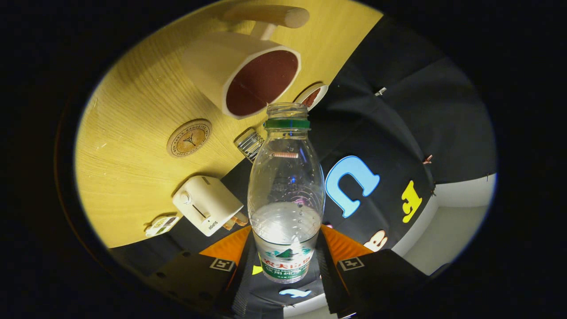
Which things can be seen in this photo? There is a clear bottle, a mug, a small cream toaster, a round brown disc, and blue and yellow letter shapes, along with the gripper's orange-tipped fingers.
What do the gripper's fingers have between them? A clear bottle with a green ring around its neck is between the gripper's fingers.
So is the point seen at column 188, row 138 further from the camera than 100 mm, would you say? Reply YES or NO. YES
Work out how far the cream toaster seen at column 207, row 204 is from the camera's viewpoint. Answer in a sentence. In this image, the depth of the cream toaster seen at column 207, row 204 is roughly 288 mm.
What distance separates the spot at pixel column 357, row 153 from the camera? Answer in a sentence. The distance from the camera to the spot at pixel column 357, row 153 is 731 mm.
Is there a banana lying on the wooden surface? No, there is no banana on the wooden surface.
